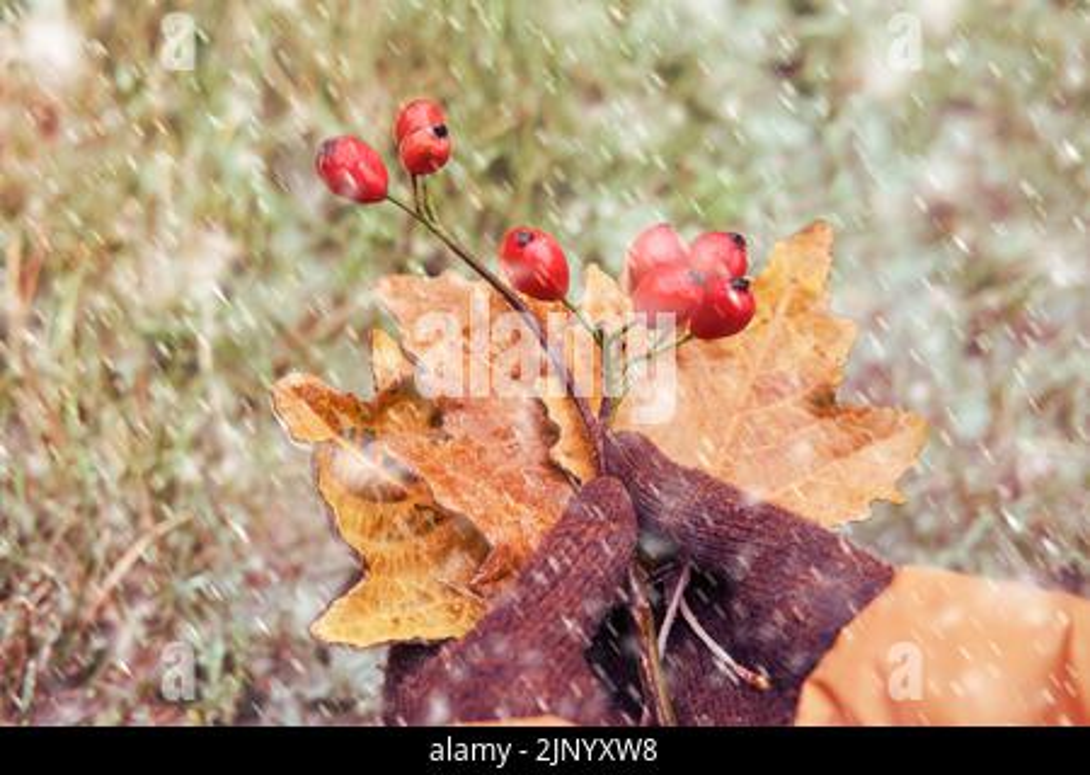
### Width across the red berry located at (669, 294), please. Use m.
0.015 m

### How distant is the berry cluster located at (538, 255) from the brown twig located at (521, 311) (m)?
0.019 m

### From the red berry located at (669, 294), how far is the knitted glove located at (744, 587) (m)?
0.071 m

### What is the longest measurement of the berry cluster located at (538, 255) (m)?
0.111 m

